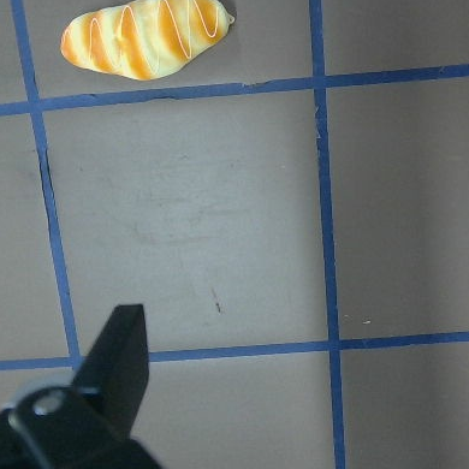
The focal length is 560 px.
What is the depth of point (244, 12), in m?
0.454
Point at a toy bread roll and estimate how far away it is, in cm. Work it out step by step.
Pixel: (143, 39)
Edges: (69, 59), (231, 16)
Span in pixels = sqrt((231 - 69)^2 + (59 - 16)^2) = 168 px
Real span ≈ 13.2 cm
Depth = focal length * real span / span in pixels = 560 * 13.2 / 168 = 44.0 cm
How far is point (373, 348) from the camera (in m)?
0.517
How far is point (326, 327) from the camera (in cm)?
51.3
